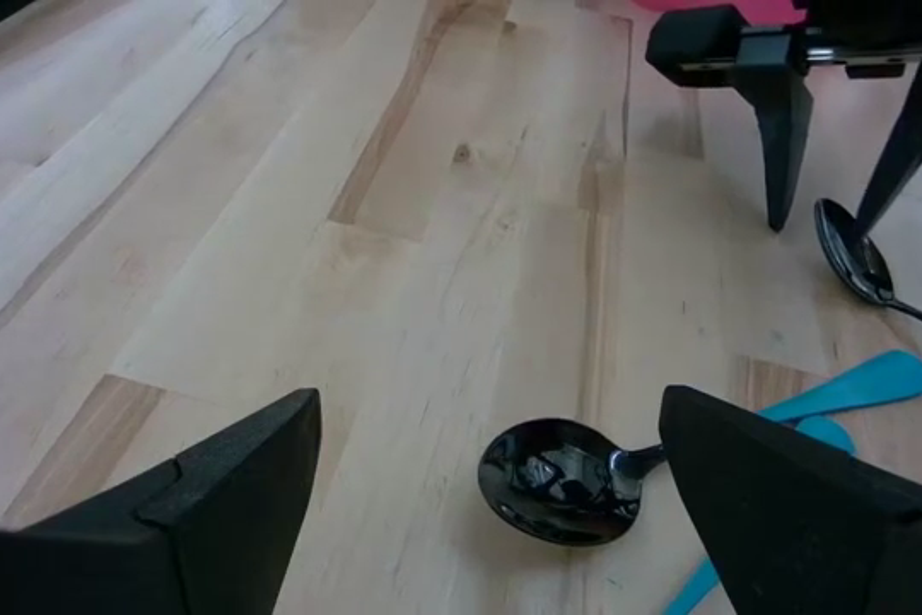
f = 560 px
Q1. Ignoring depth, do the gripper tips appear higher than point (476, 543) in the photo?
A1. Yes.

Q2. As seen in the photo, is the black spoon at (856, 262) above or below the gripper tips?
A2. In the photo, the black spoon at (856, 262) is above the gripper tips.

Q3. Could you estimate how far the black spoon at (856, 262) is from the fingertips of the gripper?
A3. 22.4 centimeters in a straight line.

